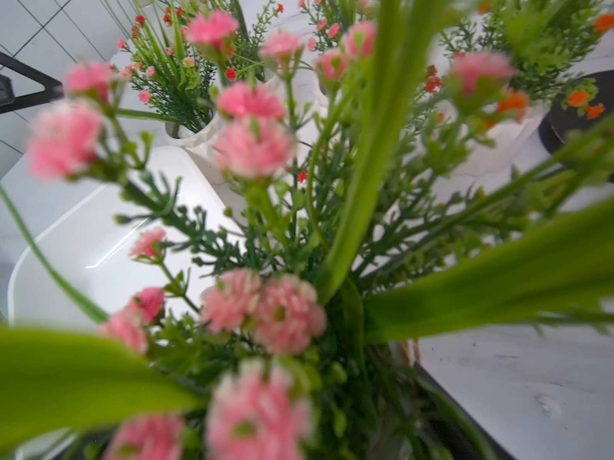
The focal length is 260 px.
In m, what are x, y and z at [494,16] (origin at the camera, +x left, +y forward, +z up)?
(-0.124, 0.183, 0.133)

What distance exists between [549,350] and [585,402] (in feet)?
0.111

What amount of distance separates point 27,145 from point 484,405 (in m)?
0.867

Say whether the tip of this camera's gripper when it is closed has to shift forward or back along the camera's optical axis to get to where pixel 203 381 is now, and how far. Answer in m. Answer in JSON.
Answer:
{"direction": "back", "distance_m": 0.033}

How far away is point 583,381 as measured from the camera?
0.695ft

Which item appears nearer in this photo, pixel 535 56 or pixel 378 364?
pixel 378 364

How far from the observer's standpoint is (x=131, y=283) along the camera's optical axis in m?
0.315

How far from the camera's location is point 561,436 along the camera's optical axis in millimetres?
201

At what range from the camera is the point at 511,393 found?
215mm

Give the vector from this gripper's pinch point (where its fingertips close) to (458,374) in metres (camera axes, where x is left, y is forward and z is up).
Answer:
(-0.132, 0.131, -0.062)

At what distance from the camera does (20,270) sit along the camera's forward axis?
0.271 metres

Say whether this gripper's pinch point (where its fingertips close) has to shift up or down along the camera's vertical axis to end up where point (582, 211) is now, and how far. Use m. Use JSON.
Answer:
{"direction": "up", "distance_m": 0.053}

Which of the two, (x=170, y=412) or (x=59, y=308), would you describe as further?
(x=59, y=308)

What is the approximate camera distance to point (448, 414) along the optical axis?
6.5 cm

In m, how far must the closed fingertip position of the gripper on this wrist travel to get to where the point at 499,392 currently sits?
0.211

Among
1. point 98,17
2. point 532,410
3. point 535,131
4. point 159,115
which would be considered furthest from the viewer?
point 98,17

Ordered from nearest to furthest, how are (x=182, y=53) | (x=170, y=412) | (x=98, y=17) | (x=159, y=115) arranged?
1. (x=170, y=412)
2. (x=182, y=53)
3. (x=159, y=115)
4. (x=98, y=17)

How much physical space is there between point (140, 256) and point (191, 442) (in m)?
0.054

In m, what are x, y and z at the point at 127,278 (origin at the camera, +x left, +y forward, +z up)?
(0.236, 0.319, -0.060)

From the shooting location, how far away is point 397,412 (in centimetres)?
6.8

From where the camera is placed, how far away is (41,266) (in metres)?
0.289

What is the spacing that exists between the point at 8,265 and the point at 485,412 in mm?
640

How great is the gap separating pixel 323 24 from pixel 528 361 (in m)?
0.304

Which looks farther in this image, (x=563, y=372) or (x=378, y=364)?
(x=563, y=372)

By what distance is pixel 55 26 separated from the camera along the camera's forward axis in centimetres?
49.8

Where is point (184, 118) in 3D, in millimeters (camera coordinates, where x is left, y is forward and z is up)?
(141, 285, 120)

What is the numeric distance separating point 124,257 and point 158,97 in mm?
203
